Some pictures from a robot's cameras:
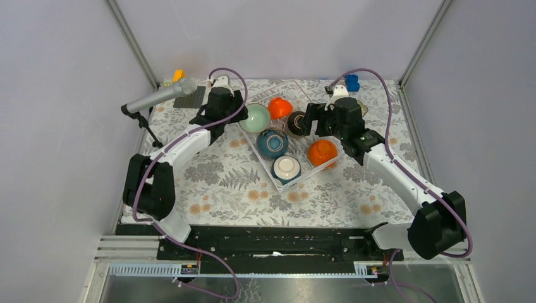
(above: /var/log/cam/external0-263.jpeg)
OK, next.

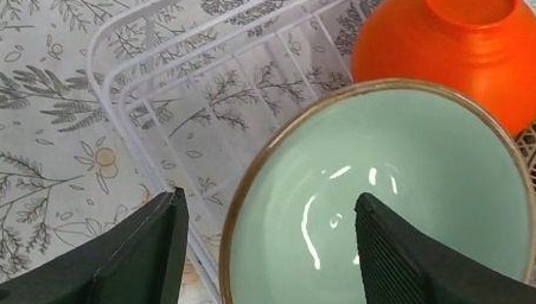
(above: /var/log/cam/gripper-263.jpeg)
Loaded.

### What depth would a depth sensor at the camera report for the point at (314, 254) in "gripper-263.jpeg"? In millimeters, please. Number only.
195

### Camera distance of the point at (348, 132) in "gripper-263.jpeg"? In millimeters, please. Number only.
188

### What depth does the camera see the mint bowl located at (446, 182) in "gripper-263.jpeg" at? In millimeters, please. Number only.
199

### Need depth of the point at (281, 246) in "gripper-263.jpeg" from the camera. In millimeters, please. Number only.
186

